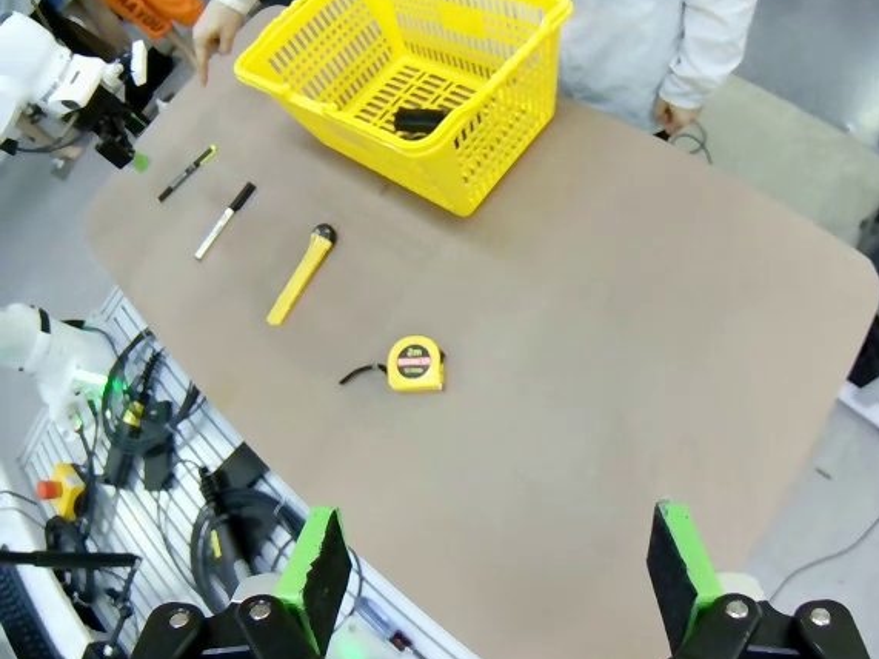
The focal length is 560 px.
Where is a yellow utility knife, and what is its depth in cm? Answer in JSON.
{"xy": [324, 234], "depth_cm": 67.7}
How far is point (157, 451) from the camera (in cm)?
80.7
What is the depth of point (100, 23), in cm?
190.2
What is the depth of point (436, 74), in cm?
74.0
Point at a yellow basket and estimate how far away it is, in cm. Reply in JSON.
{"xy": [377, 40], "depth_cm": 71.8}
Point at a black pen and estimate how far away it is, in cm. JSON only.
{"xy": [207, 156], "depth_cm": 80.7}
